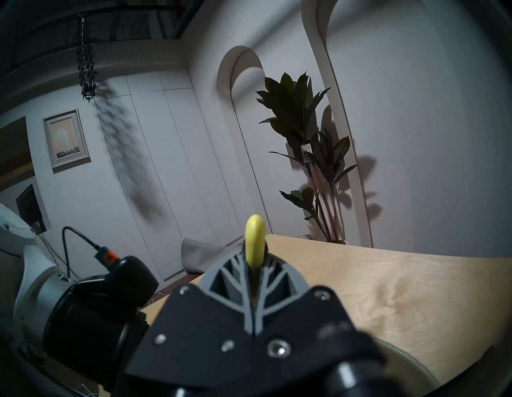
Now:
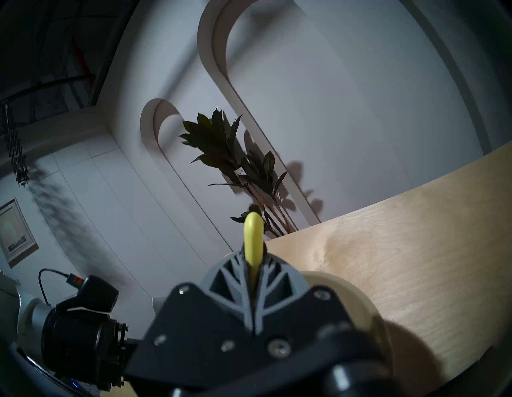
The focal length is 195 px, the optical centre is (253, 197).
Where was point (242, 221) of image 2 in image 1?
[291, 199]
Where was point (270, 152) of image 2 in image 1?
[347, 138]
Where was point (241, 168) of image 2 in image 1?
[309, 145]
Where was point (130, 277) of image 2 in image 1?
[169, 212]
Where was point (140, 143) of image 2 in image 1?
[213, 88]
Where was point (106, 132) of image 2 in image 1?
[183, 68]
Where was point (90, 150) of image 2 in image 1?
[164, 82]
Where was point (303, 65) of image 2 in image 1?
[414, 57]
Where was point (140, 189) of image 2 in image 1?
[201, 134]
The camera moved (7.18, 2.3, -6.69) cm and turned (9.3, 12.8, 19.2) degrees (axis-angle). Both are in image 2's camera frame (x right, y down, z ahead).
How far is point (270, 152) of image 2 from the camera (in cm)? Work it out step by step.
Same point in image 1: (347, 138)
Lens distortion: small
With the camera's turn undone = (347, 138) rotated by (-9.3, -12.8, -19.2) degrees = (279, 156)
Shift in x = 279 - 270 = 9 px, too small to triangulate
Estimated depth: about 139.6 cm
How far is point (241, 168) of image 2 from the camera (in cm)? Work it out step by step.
Same point in image 1: (309, 145)
Lens distortion: small
With the camera's turn undone = (309, 145) rotated by (-9.3, -12.8, -19.2) degrees = (250, 171)
Shift in x = 250 - 241 = 9 px, too small to triangulate
Estimated depth: about 152.6 cm
